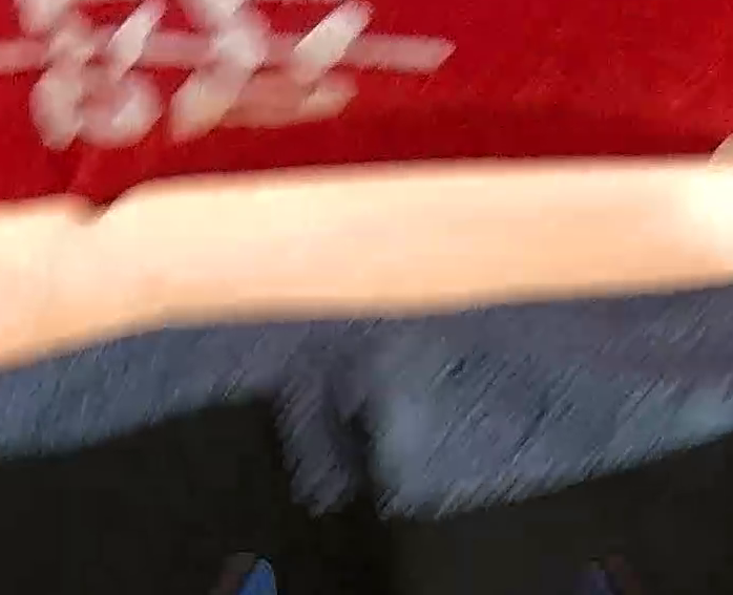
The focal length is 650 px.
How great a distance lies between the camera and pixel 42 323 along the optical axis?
0.25 meters

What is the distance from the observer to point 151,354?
215 millimetres

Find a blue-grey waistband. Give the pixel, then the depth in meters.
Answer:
(527, 374), 0.220 meters

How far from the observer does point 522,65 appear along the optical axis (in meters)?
0.24

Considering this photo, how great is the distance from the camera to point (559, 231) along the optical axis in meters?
0.27

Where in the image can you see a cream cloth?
(316, 237)

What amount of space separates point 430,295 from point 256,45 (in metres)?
0.12

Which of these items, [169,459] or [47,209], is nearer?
[169,459]

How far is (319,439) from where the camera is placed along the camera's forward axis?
0.687 feet

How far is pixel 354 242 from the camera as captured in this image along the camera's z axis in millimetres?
266

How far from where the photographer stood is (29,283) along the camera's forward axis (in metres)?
0.26

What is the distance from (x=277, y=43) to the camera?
23.0cm

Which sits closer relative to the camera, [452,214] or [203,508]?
[203,508]

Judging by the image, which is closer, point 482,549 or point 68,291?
point 482,549

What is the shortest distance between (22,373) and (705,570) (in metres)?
0.25

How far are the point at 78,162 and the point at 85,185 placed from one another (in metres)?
0.01

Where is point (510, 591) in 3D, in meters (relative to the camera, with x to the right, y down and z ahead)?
(0.044, 0.089, 0.180)

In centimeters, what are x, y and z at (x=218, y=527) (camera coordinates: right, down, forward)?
(-4.9, 7.2, 19.6)

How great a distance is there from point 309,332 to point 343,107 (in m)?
0.10
